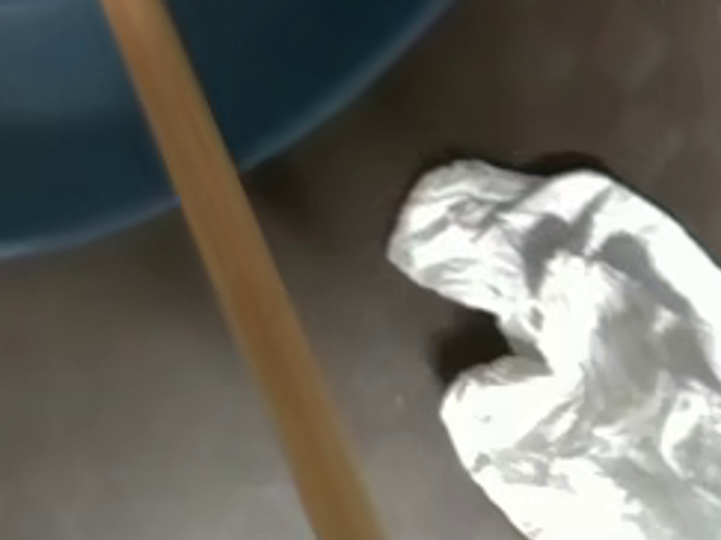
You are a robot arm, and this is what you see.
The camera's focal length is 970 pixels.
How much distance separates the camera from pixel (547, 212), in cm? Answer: Roughly 17.3 centimeters
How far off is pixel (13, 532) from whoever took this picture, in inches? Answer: Roughly 6.7 inches
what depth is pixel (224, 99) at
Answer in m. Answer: Roughly 0.138 meters
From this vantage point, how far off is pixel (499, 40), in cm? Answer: Roughly 17.8 centimeters
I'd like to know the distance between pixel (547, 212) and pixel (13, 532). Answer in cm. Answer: Roughly 11.2 centimeters
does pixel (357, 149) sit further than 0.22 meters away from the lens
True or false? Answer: False
